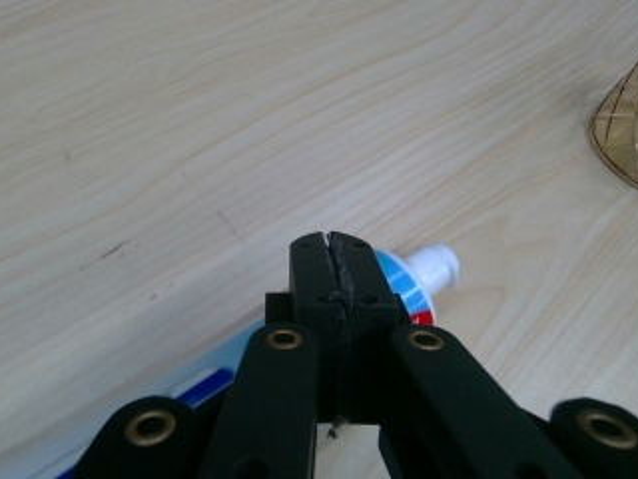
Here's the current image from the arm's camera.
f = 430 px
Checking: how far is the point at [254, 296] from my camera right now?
~17.0 centimeters

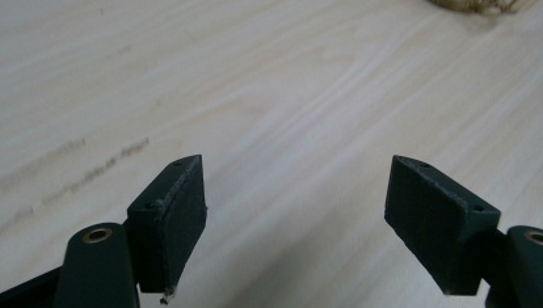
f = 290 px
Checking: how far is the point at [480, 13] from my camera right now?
~23.4 centimeters

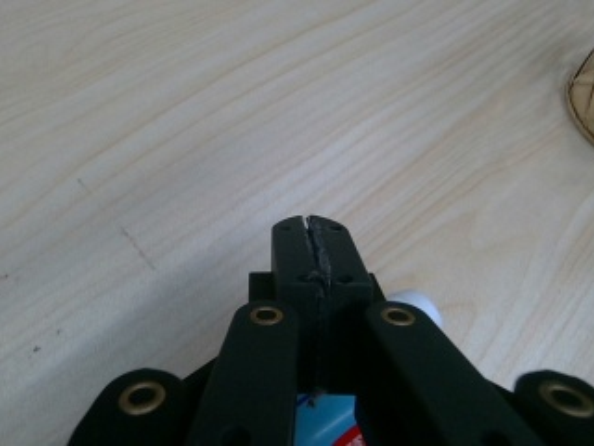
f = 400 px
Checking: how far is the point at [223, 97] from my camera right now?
~16.8 centimeters

